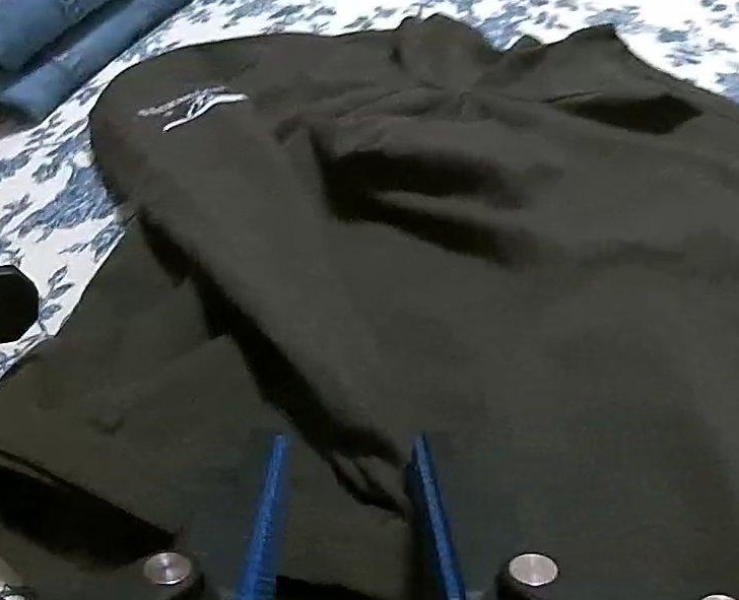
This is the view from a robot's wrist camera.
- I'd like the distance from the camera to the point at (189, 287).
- 201 mm.
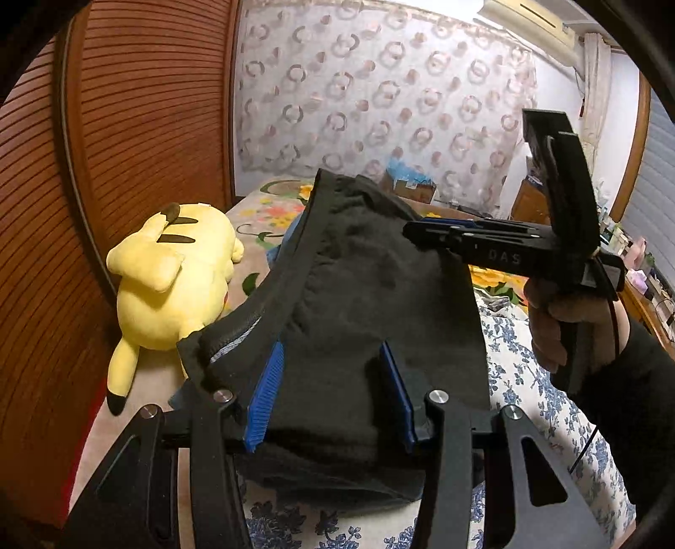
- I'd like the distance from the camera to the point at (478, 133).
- 1447 mm.
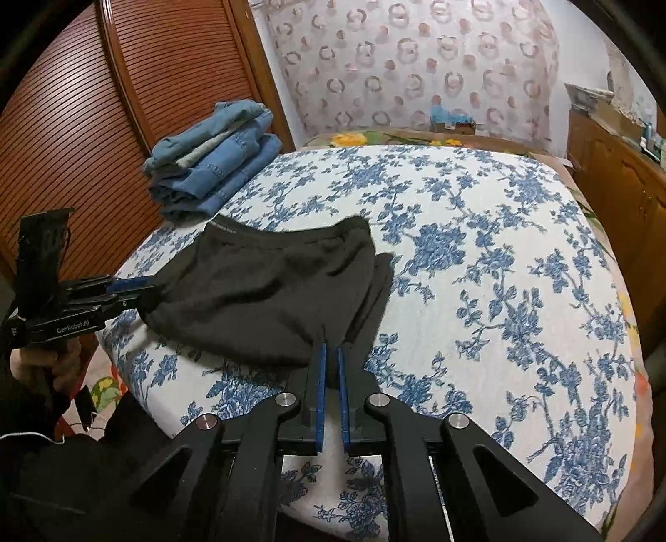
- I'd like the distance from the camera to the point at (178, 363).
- 202 mm.
